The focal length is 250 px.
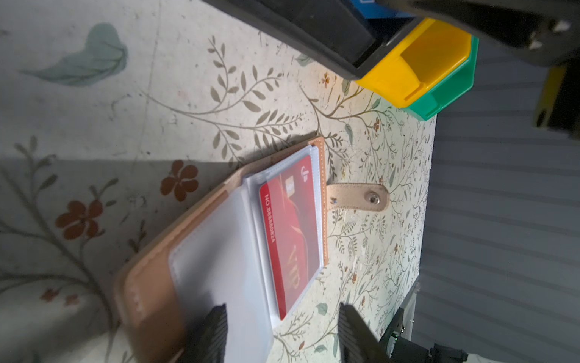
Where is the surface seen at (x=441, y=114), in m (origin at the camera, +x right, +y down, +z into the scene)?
(0.371, -0.154, 0.637)

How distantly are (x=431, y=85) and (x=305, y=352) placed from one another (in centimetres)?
24.5

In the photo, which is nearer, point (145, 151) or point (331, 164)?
point (145, 151)

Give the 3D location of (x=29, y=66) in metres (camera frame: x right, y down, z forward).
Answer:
(-0.070, -0.029, 0.065)

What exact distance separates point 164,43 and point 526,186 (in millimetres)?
722

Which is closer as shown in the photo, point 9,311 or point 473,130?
point 9,311

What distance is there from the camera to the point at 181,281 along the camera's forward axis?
0.092 metres

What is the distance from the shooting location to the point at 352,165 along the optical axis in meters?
0.250

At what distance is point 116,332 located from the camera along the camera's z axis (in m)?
0.093

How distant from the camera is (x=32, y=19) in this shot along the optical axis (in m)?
0.064

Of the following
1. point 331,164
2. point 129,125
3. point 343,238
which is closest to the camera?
point 129,125

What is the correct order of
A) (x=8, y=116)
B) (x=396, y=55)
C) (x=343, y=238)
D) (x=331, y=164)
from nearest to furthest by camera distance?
(x=8, y=116), (x=396, y=55), (x=331, y=164), (x=343, y=238)

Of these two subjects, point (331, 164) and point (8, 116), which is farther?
point (331, 164)

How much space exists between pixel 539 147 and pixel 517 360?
0.448m

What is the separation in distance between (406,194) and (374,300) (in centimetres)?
18.0

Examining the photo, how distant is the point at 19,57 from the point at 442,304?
0.834 m

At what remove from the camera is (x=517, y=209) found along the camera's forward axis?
571 mm

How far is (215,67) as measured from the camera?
112mm

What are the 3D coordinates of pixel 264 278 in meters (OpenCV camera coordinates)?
(-0.015, 0.051, 0.145)

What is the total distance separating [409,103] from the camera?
0.820ft

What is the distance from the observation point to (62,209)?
0.075m

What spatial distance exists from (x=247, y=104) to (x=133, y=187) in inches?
2.58

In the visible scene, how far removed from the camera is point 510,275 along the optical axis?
1.934 ft
